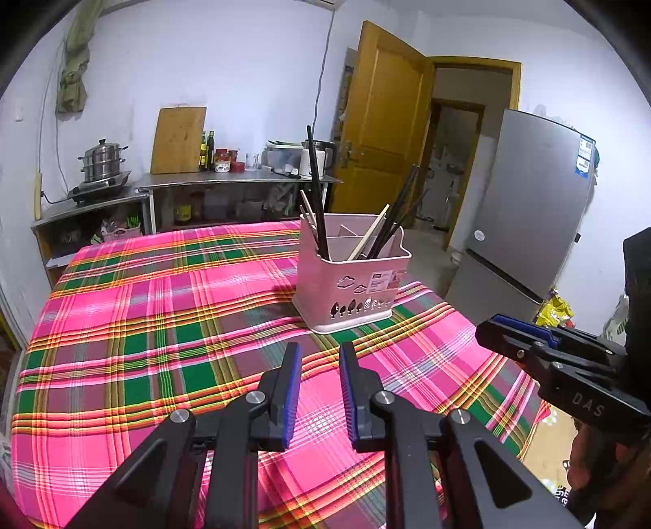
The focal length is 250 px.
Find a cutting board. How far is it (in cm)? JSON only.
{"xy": [179, 129], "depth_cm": 112.5}
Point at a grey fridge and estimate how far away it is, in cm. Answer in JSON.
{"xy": [529, 213], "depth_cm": 77.3}
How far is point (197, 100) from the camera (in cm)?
111.2
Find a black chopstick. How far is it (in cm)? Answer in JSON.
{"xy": [322, 237], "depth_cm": 28.6}
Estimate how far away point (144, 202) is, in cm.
93.4
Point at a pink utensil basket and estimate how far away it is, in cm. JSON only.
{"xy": [340, 294], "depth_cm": 32.3}
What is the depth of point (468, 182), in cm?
247.9
